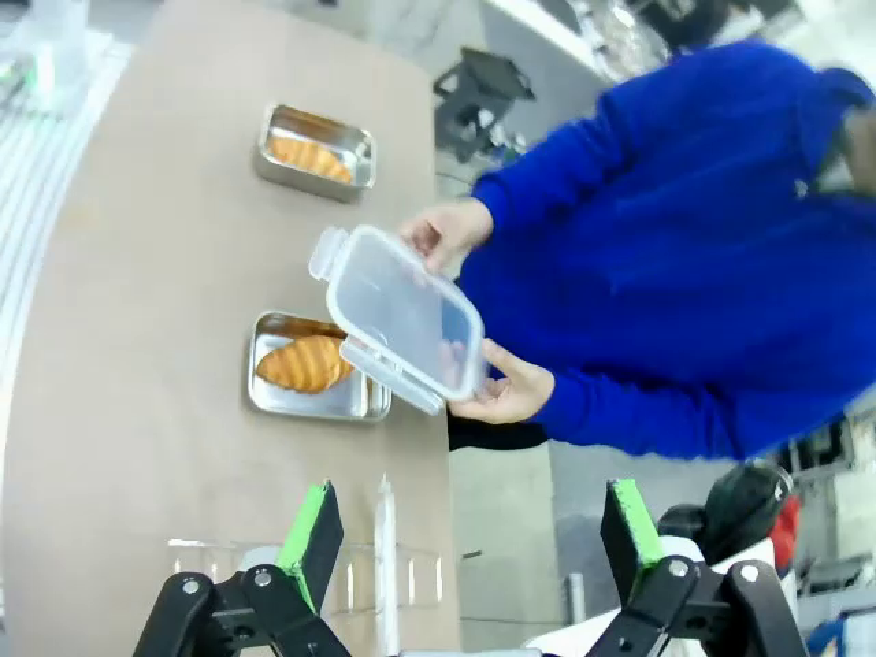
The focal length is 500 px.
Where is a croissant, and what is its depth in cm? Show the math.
Location: (308, 366)
Endpoints: (292, 343), (314, 393)
Size in pixels = √((314 - 292)² + (393 - 343)²) = 55 px
True size ≈ 6.9 cm
Depth = focal length × true size / size in pixels = 500 × 6.9 / 55 = 62.7 cm
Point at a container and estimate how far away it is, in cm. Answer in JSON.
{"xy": [353, 147], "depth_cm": 81.1}
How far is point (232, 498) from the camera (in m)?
0.533
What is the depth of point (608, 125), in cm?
56.0
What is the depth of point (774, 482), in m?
1.601
